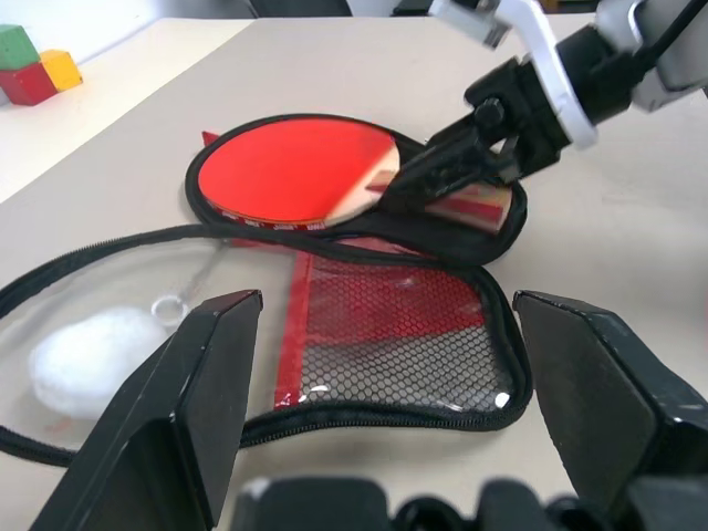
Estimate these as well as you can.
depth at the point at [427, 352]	8.1 inches
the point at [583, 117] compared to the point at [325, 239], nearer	The point at [583, 117]
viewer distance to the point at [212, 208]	12.4 inches
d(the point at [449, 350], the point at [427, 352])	0.4 inches
